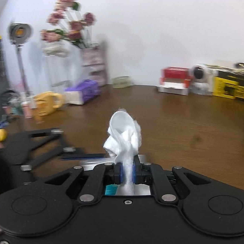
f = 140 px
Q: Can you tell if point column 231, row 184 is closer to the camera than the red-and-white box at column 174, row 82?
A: Yes
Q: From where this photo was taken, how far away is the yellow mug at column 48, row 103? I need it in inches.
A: Roughly 20.3 in
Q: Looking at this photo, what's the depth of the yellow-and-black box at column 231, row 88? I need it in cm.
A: Roughly 43.6 cm
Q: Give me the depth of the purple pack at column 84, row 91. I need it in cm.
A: Roughly 54.4 cm
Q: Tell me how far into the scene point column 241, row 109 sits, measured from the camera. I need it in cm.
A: Roughly 36.9 cm
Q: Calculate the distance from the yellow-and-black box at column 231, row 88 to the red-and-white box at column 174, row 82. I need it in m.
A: Roughly 0.254 m
